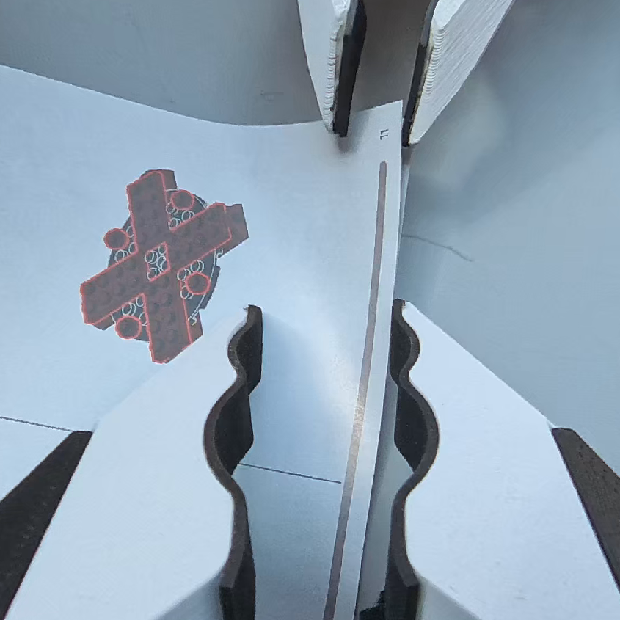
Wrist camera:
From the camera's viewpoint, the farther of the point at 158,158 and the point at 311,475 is the point at 158,158.
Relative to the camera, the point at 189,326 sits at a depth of 15.5 centimetres.
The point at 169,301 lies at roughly 15.7 centimetres from the camera.
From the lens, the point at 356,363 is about 15.7 centimetres away.
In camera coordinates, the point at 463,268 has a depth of 17.6 centimetres.
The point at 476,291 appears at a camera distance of 17.4 centimetres.
